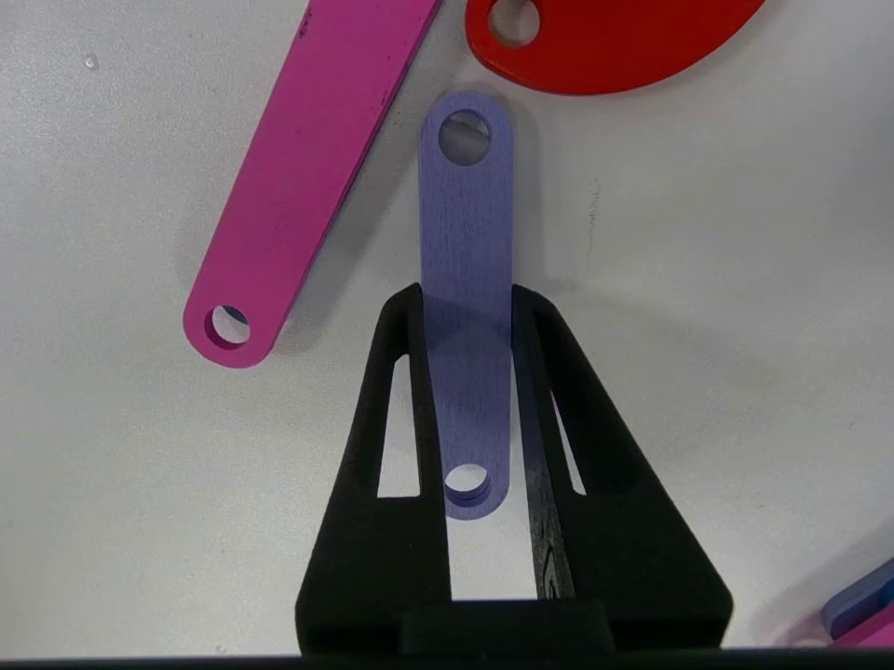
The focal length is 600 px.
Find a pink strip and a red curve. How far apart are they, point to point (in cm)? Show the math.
Pink strip: at (300, 176), depth: about 11.6 cm
Red curve: at (607, 43), depth: about 10.6 cm
Gap in the image plane: about 6.0 cm
Depth gap = 11.6 - 10.6 = 1.0 cm
Distance = sqrt(gap in the image plane^2 + depth gap^2) = sqrt(6.0^2 + 1.0^2) = 6.1 cm
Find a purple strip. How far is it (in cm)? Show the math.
Position in the image: (466, 280)
Edges: (466, 90), (466, 519)
Apparent size = 519 - 90 = 429 px
Real size: about 8.8 cm
Depth = focal length * real size / apparent size = 600 * 8.8 / 429 = 12.3 cm
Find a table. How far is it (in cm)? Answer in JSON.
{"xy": [766, 280], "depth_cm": 12.5}
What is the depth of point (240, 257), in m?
0.123
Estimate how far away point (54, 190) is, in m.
0.129
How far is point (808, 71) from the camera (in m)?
0.111
